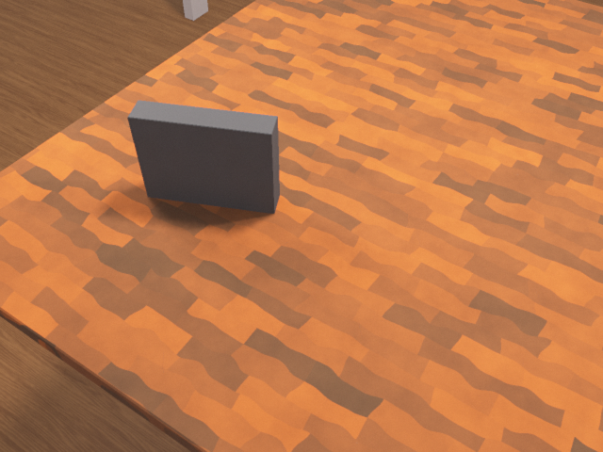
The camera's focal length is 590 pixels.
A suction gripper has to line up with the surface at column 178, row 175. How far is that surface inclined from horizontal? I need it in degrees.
90
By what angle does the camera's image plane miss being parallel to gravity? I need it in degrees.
47
